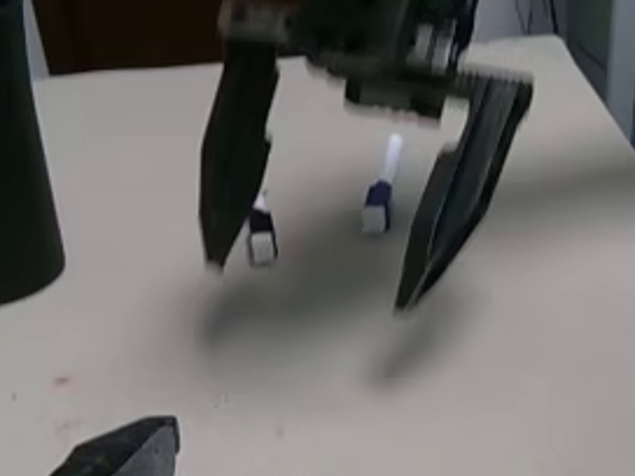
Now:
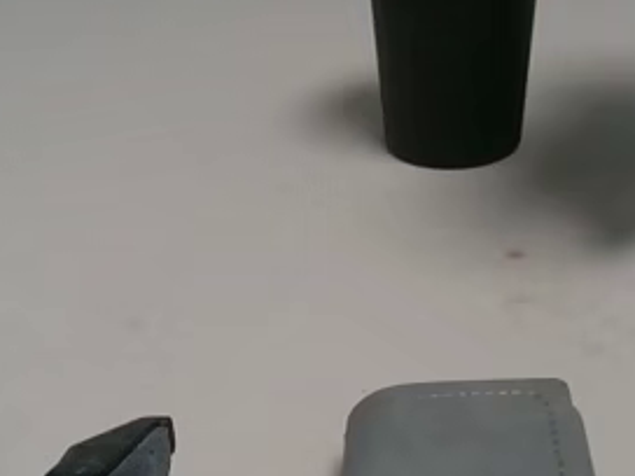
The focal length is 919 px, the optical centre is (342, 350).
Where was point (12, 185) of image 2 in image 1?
out of view
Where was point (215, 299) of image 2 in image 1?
out of view
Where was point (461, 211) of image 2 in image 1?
[9, 347]
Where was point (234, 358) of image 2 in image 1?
out of view
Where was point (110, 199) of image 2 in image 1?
out of view
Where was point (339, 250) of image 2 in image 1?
out of view
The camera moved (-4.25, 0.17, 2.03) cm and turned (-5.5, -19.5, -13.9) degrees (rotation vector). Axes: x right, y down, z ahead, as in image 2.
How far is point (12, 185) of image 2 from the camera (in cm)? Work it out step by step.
In image 1: out of view, so can't triangulate
Depth ≈ 40.3 cm
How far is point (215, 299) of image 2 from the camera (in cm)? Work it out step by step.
In image 1: out of view, so can't triangulate
Depth ≈ 31.6 cm
